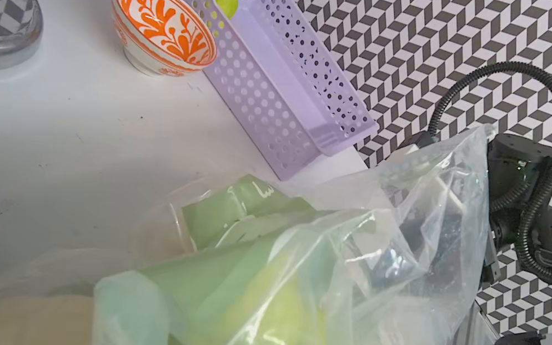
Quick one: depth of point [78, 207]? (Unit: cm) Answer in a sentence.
From the lens, point [78, 207] is about 32.4 cm away.

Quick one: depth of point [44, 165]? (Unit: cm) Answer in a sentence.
From the lens, point [44, 165] is about 32.5 cm away.

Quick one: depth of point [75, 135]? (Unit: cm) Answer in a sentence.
From the lens, point [75, 135] is about 35.8 cm away.

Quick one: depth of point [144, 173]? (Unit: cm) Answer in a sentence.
From the lens, point [144, 173] is about 38.3 cm away.

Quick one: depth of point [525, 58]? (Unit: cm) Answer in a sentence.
From the lens, point [525, 58] is about 61.3 cm away.

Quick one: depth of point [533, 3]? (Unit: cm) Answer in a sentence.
From the lens, point [533, 3] is about 59.3 cm away.

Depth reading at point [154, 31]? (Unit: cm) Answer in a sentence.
The distance from the camera to point [154, 31] comes out to 47.2 cm.

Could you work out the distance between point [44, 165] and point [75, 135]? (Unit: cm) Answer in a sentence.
The estimated distance from point [75, 135] to point [44, 165] is 4.2 cm.

